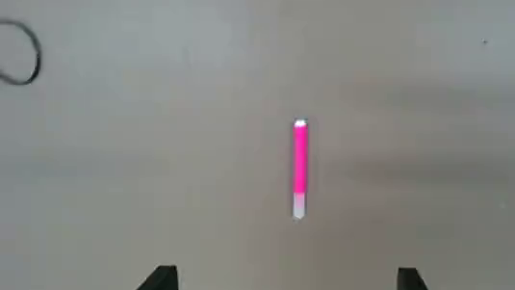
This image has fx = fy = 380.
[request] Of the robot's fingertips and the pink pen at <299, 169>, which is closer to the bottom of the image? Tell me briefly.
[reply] The robot's fingertips are nearer the bottom of the image than the pink pen at <299, 169>.
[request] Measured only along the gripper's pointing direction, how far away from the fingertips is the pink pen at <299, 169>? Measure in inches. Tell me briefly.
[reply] The axial distance from the jaws to the pink pen at <299, 169> is 13.2 inches.
